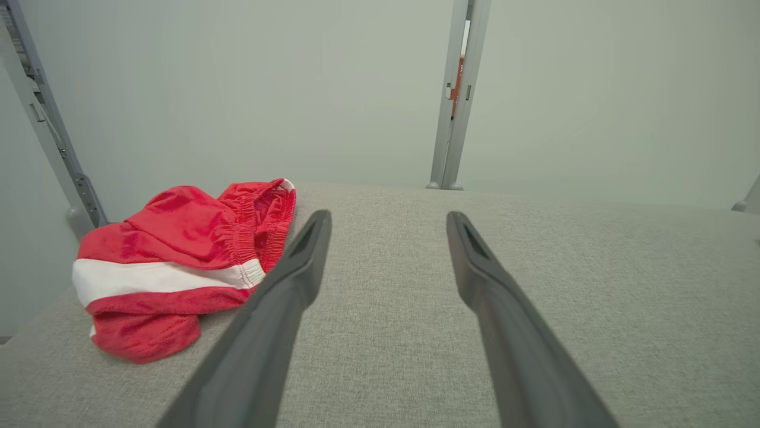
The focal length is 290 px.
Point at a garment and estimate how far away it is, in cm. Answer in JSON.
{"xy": [173, 265], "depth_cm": 23.5}
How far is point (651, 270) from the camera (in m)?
0.304
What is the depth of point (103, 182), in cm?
79.8
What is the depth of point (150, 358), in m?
0.201
